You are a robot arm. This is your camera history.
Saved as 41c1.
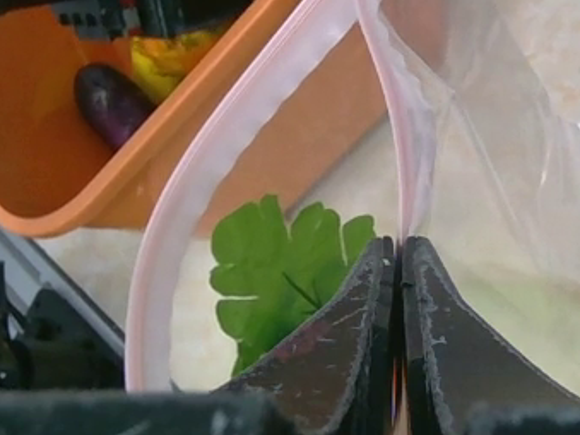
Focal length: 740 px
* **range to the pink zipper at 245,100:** 195 mm
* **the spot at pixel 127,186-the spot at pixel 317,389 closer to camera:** the spot at pixel 317,389
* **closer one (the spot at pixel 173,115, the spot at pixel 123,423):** the spot at pixel 123,423
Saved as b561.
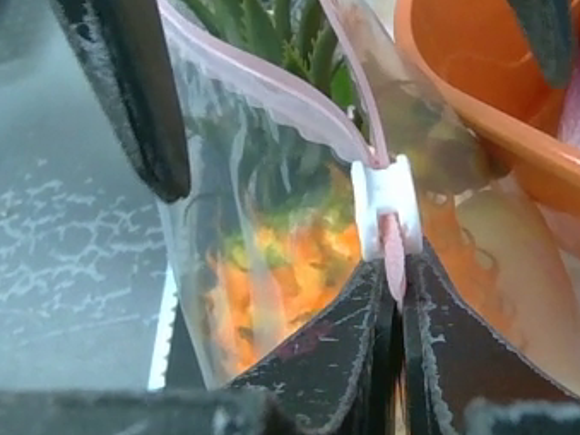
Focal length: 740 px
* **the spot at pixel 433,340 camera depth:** 93 mm
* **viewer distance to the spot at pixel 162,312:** 523 mm
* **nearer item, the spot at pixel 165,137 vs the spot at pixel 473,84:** the spot at pixel 165,137
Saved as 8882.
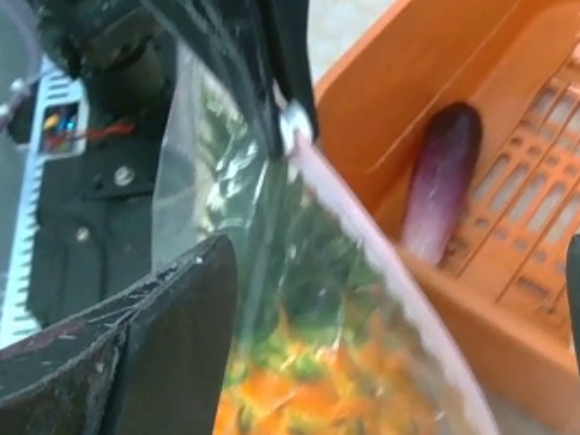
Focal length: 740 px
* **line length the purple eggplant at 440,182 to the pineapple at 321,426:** 263 mm
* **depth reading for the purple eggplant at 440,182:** 500 mm
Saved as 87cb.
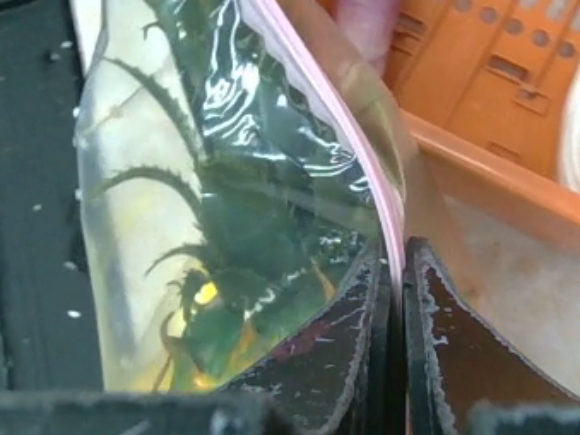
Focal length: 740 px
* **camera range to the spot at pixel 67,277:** 429 mm
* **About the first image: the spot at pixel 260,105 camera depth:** 196 mm
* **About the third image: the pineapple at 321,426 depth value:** 274 mm
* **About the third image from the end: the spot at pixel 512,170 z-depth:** 297 mm
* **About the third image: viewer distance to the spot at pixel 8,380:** 84 mm
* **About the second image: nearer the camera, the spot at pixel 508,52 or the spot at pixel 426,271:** the spot at pixel 426,271
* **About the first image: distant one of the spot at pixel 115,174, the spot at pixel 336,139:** the spot at pixel 336,139
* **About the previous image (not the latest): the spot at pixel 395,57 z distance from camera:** 459 mm
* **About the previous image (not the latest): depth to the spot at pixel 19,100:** 666 mm
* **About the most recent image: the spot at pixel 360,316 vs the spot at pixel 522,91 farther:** the spot at pixel 522,91
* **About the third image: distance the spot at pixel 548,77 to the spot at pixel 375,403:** 392 mm
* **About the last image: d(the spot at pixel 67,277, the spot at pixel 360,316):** 351 mm
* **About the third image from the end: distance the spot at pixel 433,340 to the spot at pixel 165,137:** 50 mm
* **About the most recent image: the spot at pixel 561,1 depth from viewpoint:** 383 mm
